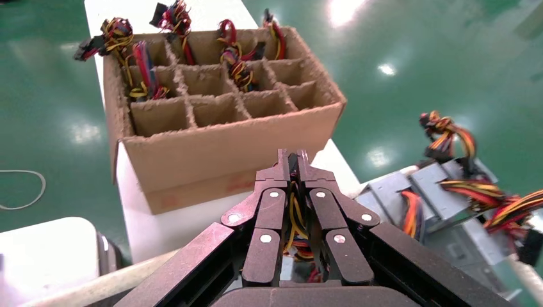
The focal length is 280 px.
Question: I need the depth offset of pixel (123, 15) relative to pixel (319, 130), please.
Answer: 412 millimetres

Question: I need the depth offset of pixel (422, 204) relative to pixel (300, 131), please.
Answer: -137 millimetres

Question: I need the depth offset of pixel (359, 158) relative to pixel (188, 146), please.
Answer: 1353 millimetres

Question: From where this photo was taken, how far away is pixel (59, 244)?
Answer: 893 millimetres

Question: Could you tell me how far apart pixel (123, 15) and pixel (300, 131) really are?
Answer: 851 millimetres

